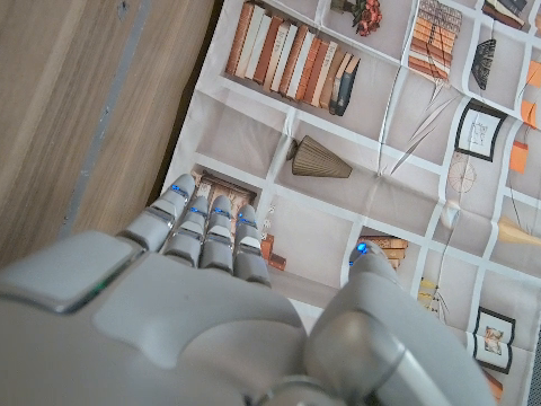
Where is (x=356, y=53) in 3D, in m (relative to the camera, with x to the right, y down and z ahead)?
(0.177, -0.287, 0.540)

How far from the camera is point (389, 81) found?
1.809ft

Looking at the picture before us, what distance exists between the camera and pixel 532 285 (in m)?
0.589

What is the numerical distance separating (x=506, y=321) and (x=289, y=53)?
27.70 inches

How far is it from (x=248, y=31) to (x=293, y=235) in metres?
0.378

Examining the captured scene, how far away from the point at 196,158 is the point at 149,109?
0.440ft

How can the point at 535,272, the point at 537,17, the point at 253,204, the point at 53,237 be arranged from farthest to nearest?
1. the point at 537,17
2. the point at 535,272
3. the point at 253,204
4. the point at 53,237

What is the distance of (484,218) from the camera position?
0.574m

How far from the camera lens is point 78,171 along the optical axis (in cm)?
22.9

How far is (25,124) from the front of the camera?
15.9cm

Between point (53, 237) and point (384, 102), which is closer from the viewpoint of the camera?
point (53, 237)

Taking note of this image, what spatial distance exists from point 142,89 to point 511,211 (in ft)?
2.503

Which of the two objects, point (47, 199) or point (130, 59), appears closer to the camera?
point (47, 199)

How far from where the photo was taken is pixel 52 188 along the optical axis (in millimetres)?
202

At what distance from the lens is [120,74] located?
249 mm

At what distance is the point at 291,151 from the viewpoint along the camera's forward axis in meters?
0.501

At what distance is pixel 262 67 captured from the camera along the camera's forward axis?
0.499 metres

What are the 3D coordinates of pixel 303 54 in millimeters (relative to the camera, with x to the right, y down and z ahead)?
(65, -276, 515)

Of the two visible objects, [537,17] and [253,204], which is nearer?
[253,204]

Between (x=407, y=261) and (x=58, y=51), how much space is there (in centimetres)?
61.5

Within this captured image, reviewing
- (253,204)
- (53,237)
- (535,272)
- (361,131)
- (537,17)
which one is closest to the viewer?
(53,237)

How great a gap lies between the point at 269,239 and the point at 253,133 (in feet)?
0.638

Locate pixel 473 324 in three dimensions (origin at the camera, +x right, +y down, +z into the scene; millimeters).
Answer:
(432, 240, 557)
